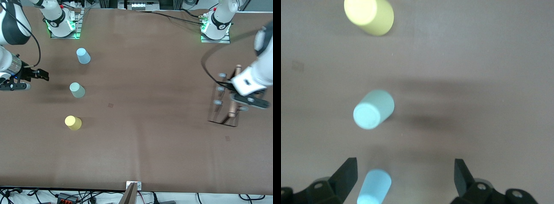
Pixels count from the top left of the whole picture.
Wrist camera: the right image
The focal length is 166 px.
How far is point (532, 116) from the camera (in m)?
0.38
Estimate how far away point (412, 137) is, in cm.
42.3
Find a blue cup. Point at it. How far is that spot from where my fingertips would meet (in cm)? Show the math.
Where the fingertips would meet: at (407, 162), depth ≈ 16.4 cm
Blue cup: at (374, 187), depth ≈ 41.0 cm
Forward = object depth - fingertip depth = 41.0 - 16.4 = 24.6 cm
Right of the fingertips ≈ -10.0 cm
Down from the fingertips ≈ 15.2 cm
Distance = sqrt(forward^2 + right^2 + down^2) = sqrt(24.6^2 + (-10.0)^2 + 15.2^2) = 30.6 cm
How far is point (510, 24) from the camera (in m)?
0.33
